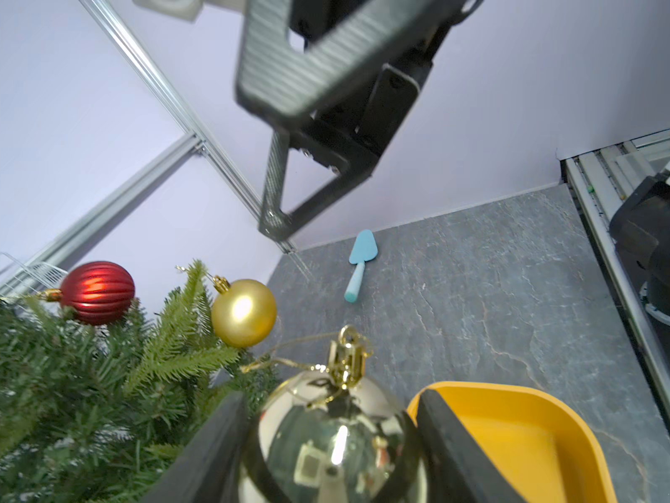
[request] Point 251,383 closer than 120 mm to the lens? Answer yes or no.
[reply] no
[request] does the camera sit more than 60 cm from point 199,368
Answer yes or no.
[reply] no
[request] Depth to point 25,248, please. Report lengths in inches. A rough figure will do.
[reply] Looks like 18 in.
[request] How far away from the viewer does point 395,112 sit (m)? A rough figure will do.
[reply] Maybe 0.12 m.
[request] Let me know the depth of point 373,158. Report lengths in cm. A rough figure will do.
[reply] Looks like 14 cm.
